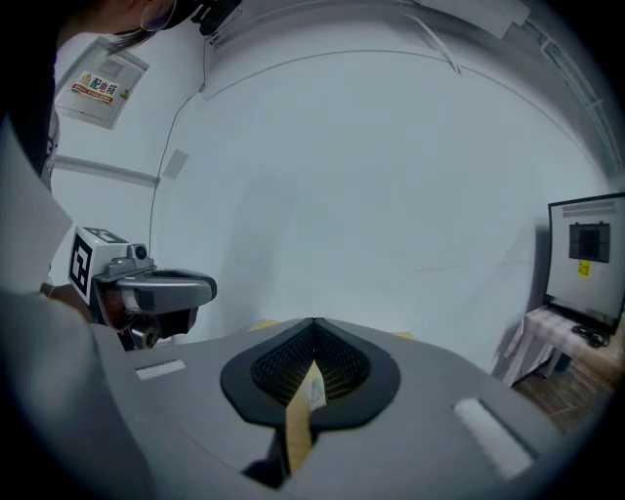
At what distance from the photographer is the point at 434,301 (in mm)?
440

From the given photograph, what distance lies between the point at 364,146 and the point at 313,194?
10.56 inches

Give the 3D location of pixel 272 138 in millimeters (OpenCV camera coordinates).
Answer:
(-181, -480, 551)

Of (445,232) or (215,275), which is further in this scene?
(215,275)

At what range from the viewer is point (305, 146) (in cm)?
52.4

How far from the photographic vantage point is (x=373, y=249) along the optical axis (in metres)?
0.486

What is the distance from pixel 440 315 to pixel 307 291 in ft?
1.755

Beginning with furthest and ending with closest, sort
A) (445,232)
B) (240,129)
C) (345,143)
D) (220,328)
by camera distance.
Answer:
(220,328) → (240,129) → (345,143) → (445,232)

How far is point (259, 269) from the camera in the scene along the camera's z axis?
0.586m

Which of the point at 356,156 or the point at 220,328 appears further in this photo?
the point at 220,328

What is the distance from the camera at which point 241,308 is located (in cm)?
61.4

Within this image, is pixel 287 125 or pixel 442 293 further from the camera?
pixel 287 125

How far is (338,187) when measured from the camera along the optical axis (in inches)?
19.86

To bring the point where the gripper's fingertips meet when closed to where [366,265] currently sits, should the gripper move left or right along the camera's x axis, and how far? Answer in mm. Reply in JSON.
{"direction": "right", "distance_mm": 189}

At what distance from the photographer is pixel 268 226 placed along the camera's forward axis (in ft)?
1.872

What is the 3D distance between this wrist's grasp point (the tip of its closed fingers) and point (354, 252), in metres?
0.423

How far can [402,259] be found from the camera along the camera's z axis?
464 millimetres

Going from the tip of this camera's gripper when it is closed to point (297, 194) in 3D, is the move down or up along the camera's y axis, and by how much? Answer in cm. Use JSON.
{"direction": "up", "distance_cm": 25.2}

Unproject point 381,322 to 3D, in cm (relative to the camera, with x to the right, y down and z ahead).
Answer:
(24.9, 28.0, 48.4)

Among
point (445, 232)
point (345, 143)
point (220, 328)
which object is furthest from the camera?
point (220, 328)

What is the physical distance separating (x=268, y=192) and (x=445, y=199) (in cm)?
68.5

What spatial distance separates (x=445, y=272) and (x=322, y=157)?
0.629m

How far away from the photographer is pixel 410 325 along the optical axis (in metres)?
0.459

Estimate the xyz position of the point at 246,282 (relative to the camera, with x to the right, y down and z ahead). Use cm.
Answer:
(-29.4, 15.6, 60.3)

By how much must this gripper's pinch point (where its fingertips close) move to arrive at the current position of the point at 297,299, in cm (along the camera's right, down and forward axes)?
(-5.8, 15.0, 44.8)

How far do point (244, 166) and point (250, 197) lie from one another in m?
0.162

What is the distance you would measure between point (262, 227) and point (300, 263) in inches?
8.45
